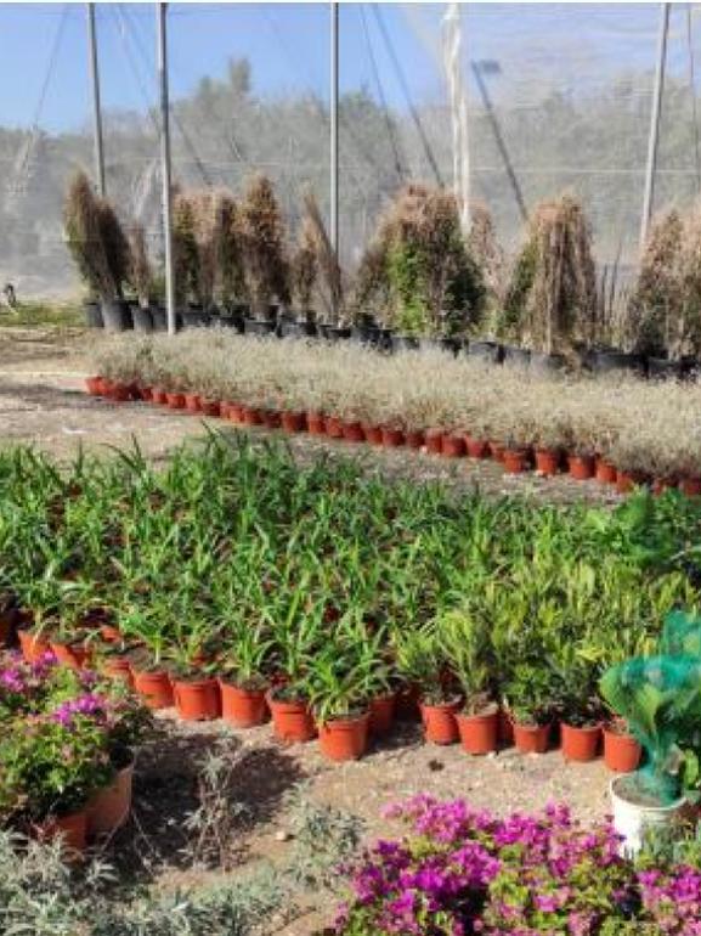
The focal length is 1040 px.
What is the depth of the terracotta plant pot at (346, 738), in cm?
313.7
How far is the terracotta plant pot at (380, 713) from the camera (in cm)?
328.7
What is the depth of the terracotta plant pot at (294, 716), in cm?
322.9
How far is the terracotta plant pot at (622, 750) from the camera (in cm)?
303.7
